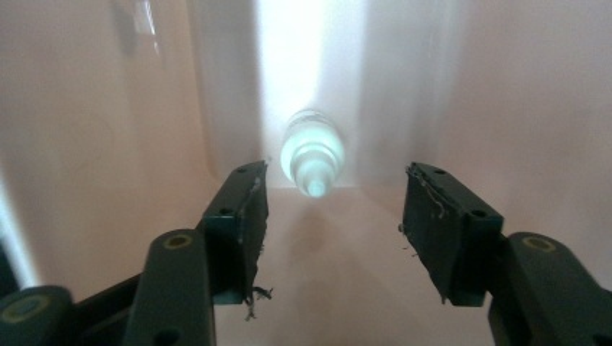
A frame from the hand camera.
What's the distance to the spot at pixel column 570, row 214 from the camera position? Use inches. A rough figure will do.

about 8 in

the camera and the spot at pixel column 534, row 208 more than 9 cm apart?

yes

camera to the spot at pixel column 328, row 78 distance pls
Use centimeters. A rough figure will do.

about 18 cm

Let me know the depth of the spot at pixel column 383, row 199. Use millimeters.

about 204 mm

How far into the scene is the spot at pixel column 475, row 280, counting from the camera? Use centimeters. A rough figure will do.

about 8 cm

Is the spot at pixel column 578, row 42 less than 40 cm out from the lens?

yes

